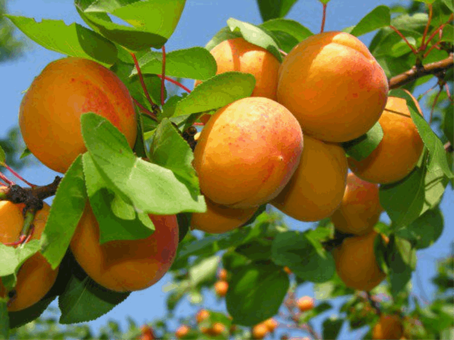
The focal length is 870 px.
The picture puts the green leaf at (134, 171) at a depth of 321 millimetres.
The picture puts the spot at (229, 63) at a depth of 424 millimetres.
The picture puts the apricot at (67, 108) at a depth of 360 millimetres.
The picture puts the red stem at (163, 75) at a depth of 387 millimetres.
